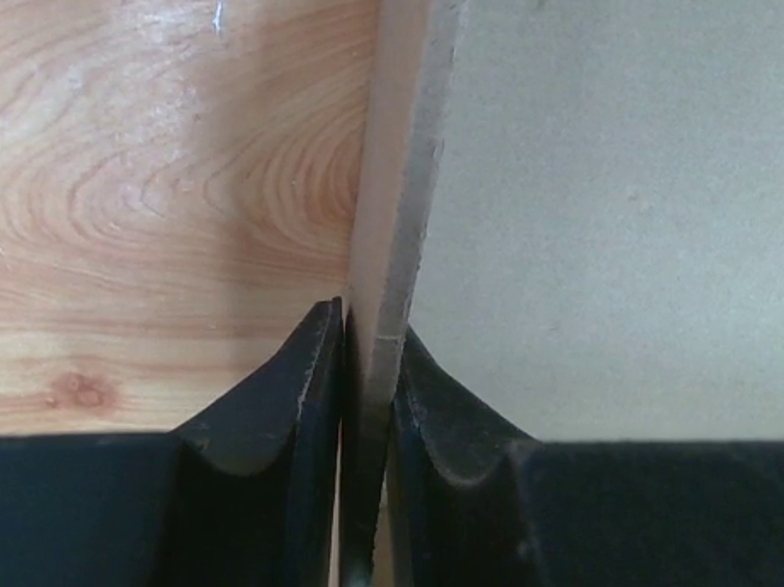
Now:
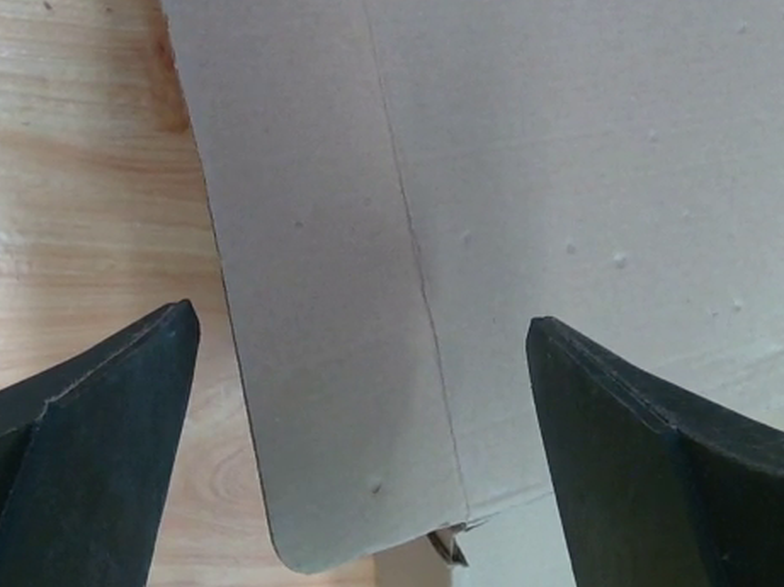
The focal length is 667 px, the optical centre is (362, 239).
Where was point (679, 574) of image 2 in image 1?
on the gripper
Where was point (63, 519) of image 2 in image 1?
on the gripper
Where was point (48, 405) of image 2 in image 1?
on the gripper
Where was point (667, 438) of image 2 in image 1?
on the gripper
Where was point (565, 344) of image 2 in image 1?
on the gripper
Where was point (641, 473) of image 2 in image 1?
on the gripper
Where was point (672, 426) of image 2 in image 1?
on the gripper
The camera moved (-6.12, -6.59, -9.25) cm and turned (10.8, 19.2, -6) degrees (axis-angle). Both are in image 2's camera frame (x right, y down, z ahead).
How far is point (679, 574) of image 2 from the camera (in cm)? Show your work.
Match in image 1: it moves with the camera, so can't triangulate
Estimated depth ≈ 7.7 cm
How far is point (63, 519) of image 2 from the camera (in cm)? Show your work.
Match in image 1: it moves with the camera, so can't triangulate
Estimated depth ≈ 8.6 cm
